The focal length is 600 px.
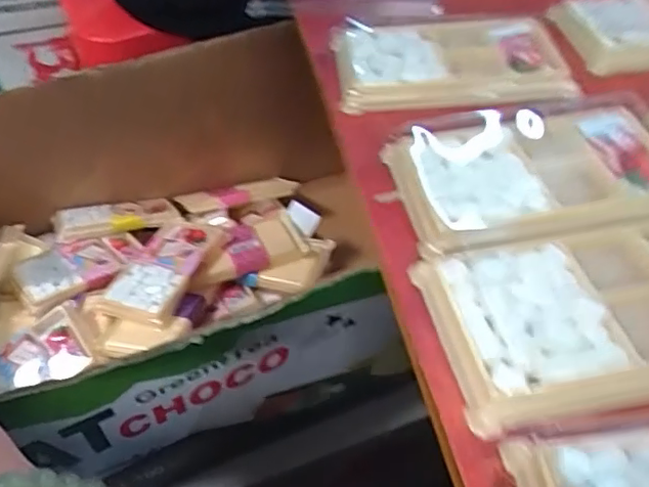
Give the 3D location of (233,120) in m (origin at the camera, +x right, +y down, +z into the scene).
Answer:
(-0.112, -0.152, 0.744)

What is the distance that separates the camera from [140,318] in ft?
1.878

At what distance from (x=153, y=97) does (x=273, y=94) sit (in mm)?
139

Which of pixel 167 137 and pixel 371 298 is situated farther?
pixel 167 137

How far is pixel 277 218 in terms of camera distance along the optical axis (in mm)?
680

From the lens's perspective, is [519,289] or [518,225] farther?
[518,225]

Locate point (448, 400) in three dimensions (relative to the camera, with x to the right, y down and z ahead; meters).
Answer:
(0.047, 0.059, 0.227)

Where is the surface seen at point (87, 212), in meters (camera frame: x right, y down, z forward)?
(-0.277, -0.037, 0.705)

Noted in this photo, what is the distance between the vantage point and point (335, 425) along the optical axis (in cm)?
62.3

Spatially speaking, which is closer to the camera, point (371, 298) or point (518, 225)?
point (518, 225)

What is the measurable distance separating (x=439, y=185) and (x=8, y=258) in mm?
466

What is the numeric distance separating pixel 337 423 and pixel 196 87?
1.322 ft

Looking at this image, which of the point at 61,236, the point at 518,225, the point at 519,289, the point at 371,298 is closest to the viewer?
the point at 519,289

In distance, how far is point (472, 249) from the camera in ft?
0.865

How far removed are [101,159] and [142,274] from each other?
0.213 m

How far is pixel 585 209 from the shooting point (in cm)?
27.8

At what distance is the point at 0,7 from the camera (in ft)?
3.897

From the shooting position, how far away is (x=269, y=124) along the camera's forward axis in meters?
0.758

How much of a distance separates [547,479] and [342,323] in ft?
0.977

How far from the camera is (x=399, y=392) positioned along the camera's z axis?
0.626 m

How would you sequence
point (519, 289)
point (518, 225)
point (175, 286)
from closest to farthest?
point (519, 289), point (518, 225), point (175, 286)

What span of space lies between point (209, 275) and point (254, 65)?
9.39 inches

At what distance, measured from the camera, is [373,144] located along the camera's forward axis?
1.255 ft
